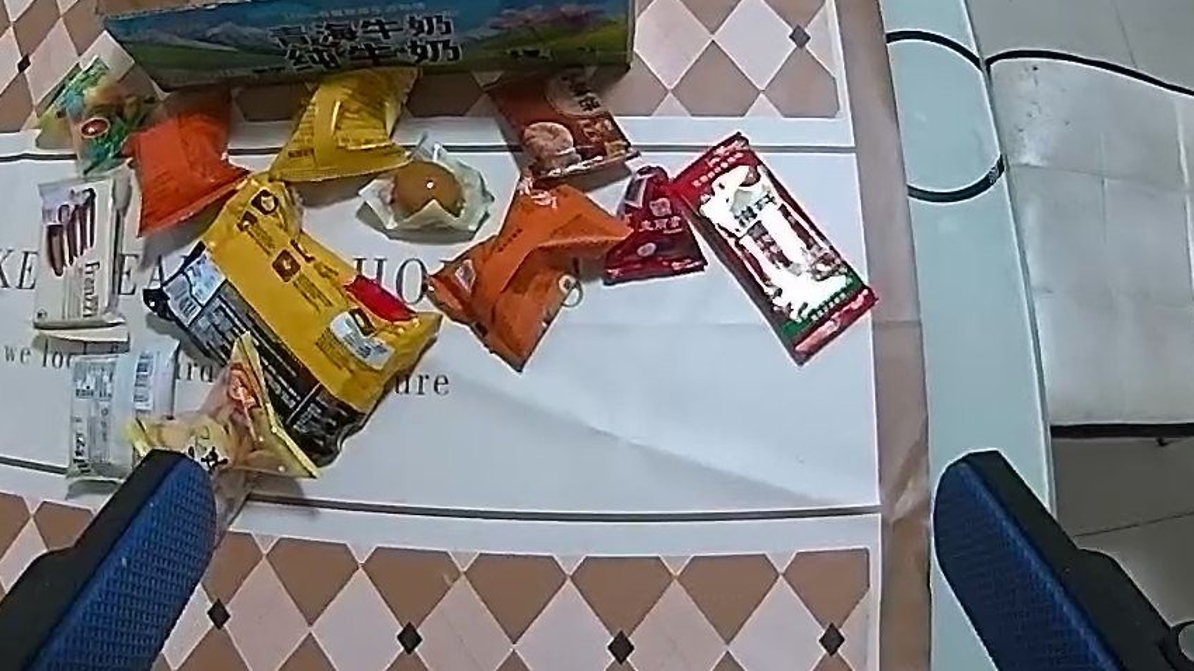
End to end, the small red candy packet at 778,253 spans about 136 mm.
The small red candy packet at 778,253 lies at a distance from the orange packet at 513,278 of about 158 mm.
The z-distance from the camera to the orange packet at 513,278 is 486 mm.
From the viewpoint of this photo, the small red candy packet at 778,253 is 505 mm away.
